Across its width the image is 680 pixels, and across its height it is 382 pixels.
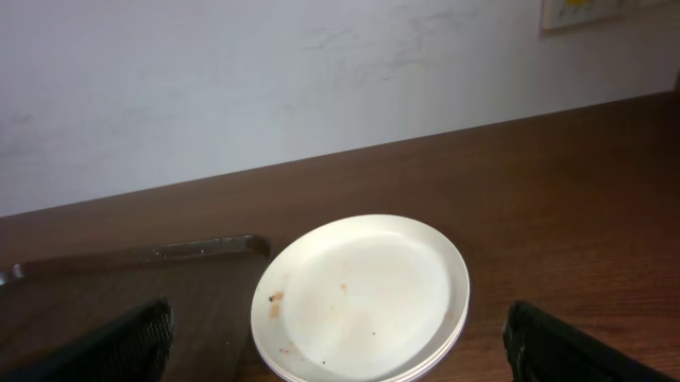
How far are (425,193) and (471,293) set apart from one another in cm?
17.4

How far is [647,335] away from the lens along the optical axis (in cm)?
24.0

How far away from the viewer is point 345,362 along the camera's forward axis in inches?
10.09

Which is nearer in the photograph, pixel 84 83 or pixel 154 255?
pixel 154 255

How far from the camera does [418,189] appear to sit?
46.5cm

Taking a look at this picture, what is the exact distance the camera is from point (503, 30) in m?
0.530

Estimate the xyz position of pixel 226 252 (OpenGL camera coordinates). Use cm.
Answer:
(-13.5, -7.7, -42.2)

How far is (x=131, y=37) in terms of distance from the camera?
0.525 meters

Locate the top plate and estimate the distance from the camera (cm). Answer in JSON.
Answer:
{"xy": [361, 297], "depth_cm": 30.7}

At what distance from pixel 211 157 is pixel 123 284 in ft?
0.917

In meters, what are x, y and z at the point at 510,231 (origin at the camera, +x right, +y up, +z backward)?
(0.181, -0.044, -0.357)

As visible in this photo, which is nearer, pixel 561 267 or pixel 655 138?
pixel 561 267

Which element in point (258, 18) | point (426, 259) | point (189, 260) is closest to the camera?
point (426, 259)

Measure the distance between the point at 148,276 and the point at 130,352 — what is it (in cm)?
38.6

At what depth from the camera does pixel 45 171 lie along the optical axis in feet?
2.065

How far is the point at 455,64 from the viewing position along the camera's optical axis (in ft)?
1.816

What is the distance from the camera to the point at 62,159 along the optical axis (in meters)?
0.619

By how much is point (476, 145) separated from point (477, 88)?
10.7 centimetres
